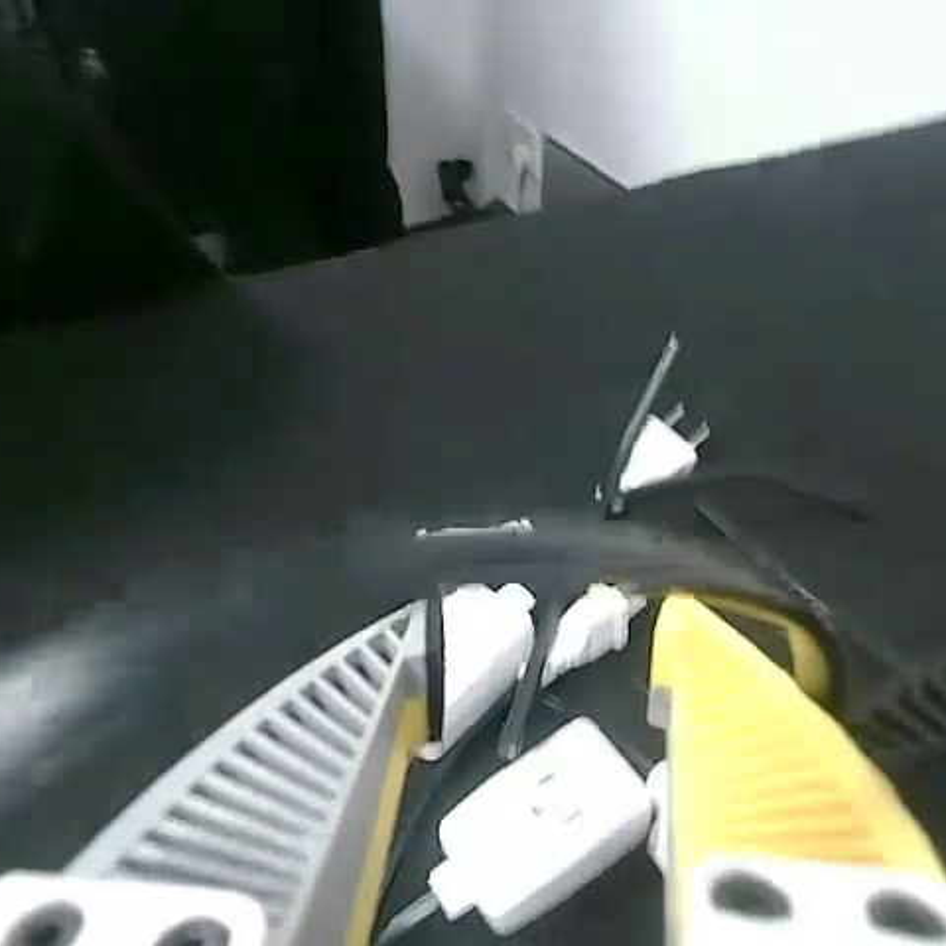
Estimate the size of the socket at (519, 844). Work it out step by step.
Actual size ≈ 5.8 cm
Edges: (437, 904), (629, 765)
Size in pixels = √((629 - 437)² + (904 - 765)²) = 237 px
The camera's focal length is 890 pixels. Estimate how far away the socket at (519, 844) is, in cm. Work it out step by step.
Distance = focal length · actual size / size in pixels = 890 · 5.8 / 237 = 21.8 cm
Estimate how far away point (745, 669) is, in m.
0.106
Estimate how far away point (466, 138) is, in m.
1.751
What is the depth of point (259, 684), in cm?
27.7
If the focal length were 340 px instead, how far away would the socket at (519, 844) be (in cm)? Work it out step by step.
Distance = focal length · actual size / size in pixels = 340 · 5.8 / 237 = 8.3 cm
